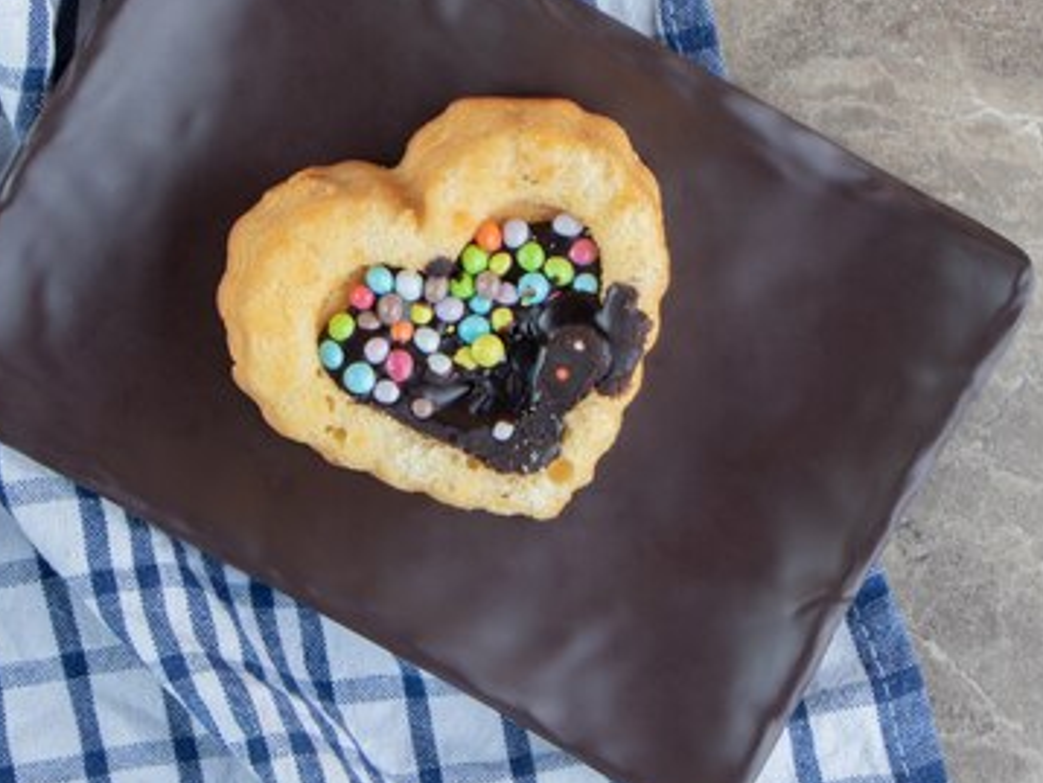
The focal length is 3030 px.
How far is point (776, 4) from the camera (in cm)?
74.3
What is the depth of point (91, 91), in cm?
68.1
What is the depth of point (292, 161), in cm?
68.4
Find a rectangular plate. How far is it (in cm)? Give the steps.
Position in the image: (712, 420)
Opposite edges: (56, 88), (869, 551)
Span in pixels = √((869 − 56)² + (551 − 88)²) = 936 px
True span ≈ 21.3 cm
Depth = focal length × true span ÷ span in pixels = 3030 × 21.3 ÷ 936 = 69.0 cm
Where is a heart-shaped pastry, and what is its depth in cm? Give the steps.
Position in the image: (458, 304)
Opposite edges: (237, 379), (662, 234)
Span in pixels = √((662 − 237)² + (379 − 234)²) = 449 px
True span ≈ 9.9 cm
Depth = focal length × true span ÷ span in pixels = 3030 × 9.9 ÷ 449 = 66.8 cm
